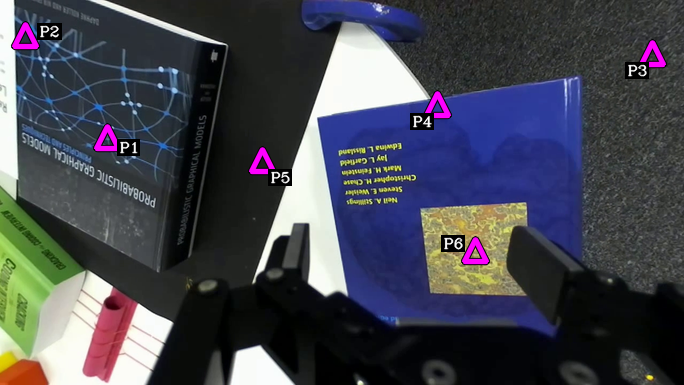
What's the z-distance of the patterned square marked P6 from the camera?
Approximately 11.0 inches.

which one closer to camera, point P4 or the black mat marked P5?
It looks like point P4 is nearer.

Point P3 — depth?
Somewhere near 32.9 inches.

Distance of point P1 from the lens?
Point P1 sits about 14.0 inches away.

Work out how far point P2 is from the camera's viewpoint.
It's about 14.1 inches away.

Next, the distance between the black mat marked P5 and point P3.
Roughly 38.1 inches.

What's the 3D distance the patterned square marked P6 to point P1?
It comes to 13.8 inches.

